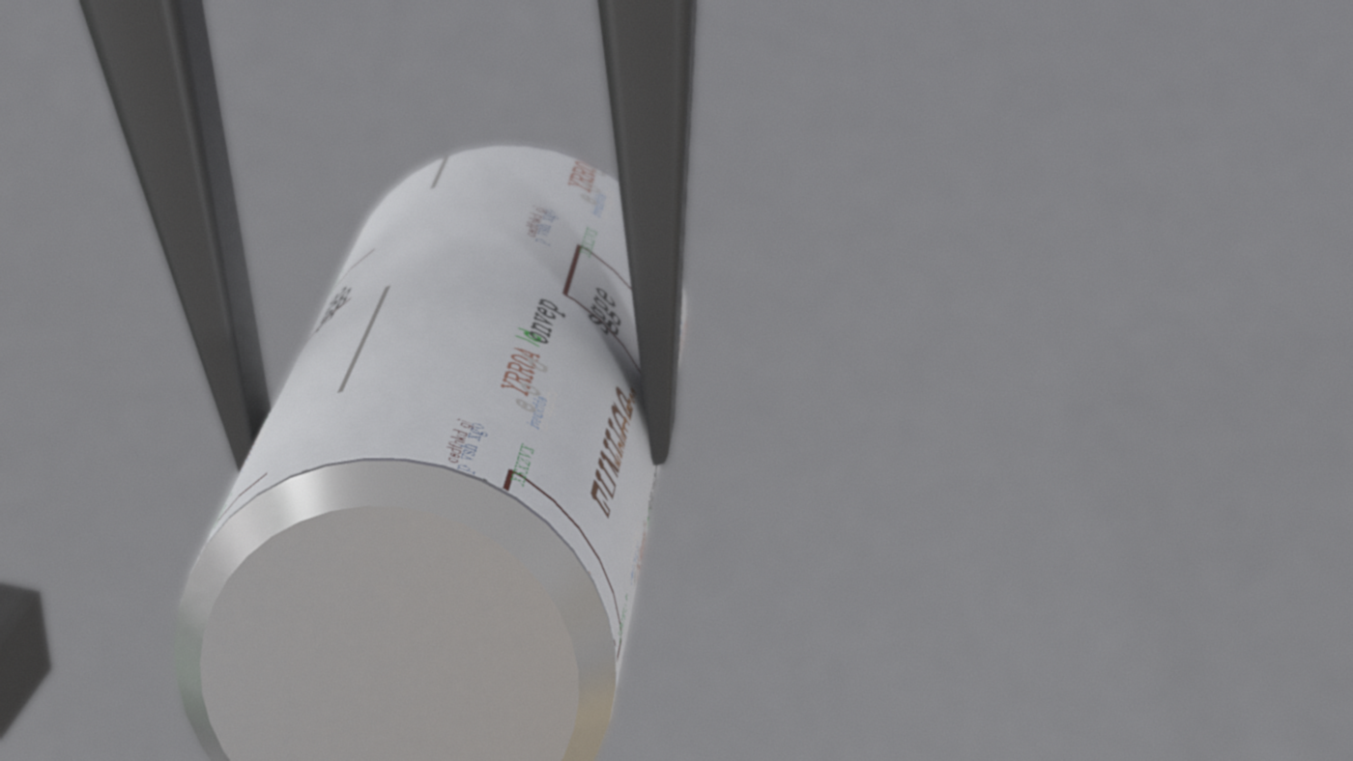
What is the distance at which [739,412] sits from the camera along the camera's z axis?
211.5 centimetres

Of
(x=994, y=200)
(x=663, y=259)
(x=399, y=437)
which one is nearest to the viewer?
(x=399, y=437)

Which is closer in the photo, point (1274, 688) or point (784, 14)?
point (1274, 688)

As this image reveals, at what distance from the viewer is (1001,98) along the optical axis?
95.16 inches

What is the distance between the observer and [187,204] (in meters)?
0.437

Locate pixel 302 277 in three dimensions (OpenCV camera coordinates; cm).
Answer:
(-25.1, -6.9, 223.6)

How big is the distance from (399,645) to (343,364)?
4.7cm

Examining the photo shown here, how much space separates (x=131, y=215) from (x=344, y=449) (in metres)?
1.937

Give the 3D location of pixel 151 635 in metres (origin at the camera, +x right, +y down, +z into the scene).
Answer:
(-0.306, 0.149, 1.944)

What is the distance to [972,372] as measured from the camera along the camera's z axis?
2149 mm

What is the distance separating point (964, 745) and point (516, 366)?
147.1 cm

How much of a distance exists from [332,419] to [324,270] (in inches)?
72.86

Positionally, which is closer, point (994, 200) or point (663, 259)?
point (663, 259)

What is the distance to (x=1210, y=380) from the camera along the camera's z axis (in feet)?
7.027

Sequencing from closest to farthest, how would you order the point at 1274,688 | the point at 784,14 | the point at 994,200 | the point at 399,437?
the point at 399,437 < the point at 1274,688 < the point at 994,200 < the point at 784,14

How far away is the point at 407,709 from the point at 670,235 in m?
0.076

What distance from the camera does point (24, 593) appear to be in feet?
2.674

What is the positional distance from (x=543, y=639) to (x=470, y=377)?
0.041 m

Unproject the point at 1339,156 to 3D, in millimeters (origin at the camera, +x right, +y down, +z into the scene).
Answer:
(467, -158, 2353)

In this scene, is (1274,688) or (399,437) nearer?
(399,437)

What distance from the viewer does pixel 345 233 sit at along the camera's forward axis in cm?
227.9

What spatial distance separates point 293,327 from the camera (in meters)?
2.190

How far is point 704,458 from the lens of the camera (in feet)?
6.816
